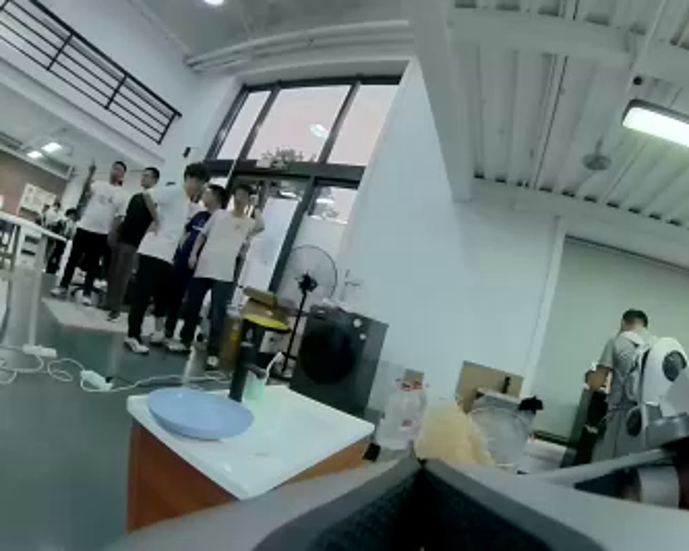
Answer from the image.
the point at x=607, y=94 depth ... 135 cm
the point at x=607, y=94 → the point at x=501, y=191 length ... 157 cm
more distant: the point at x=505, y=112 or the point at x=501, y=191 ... the point at x=501, y=191
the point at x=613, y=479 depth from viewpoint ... 9 cm
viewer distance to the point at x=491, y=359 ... 263 cm
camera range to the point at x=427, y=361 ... 288 cm
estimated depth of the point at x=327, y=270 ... 357 cm
